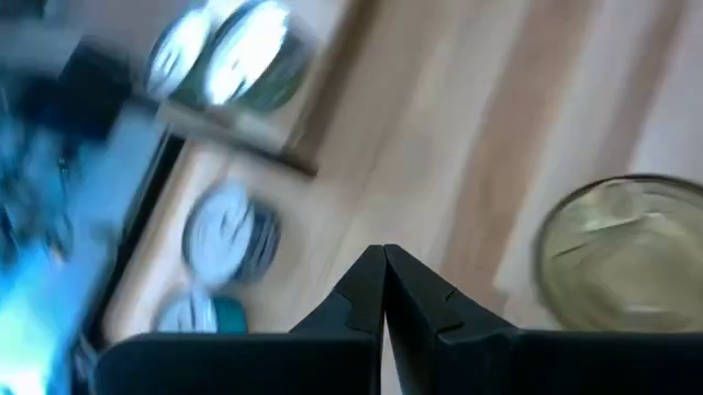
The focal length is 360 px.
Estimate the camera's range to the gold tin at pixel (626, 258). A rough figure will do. It's 18 cm away.
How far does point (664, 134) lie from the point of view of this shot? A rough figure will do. 19 cm.
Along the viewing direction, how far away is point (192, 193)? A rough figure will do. I'd say 38 cm.
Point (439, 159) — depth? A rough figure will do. Roughly 25 cm.
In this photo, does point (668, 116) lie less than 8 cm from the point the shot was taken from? No.
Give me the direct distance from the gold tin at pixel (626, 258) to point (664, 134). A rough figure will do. ~7 cm
